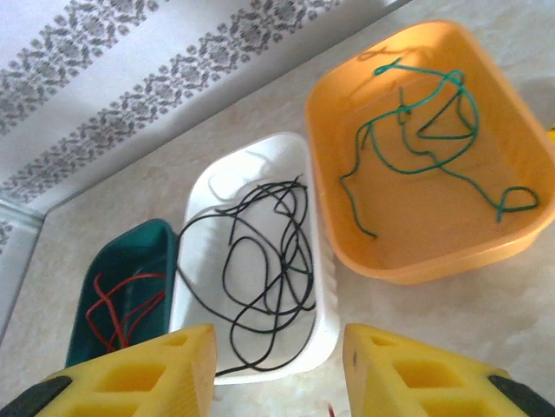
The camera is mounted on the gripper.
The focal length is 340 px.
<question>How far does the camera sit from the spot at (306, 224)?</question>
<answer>37.3 cm</answer>
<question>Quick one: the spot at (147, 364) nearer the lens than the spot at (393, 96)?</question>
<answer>Yes</answer>
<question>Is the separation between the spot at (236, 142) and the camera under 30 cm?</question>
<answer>No</answer>
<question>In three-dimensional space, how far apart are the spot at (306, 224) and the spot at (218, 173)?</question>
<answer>12.8 cm</answer>
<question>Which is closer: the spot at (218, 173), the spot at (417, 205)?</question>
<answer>The spot at (417, 205)</answer>
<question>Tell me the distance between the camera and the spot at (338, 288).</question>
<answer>32.6 cm</answer>
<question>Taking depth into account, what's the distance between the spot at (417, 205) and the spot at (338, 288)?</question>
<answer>10.7 cm</answer>
